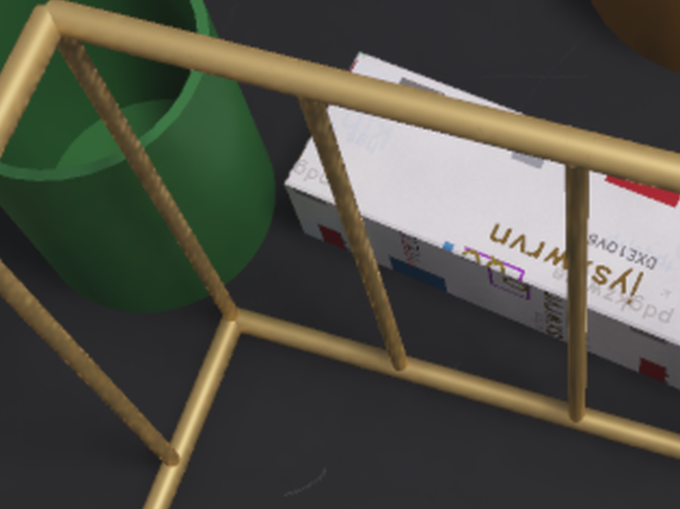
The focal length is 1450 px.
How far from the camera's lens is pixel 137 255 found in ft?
1.333

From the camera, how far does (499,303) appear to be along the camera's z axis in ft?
1.369

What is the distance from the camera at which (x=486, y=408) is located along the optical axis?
416 mm

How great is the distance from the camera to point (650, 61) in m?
0.453
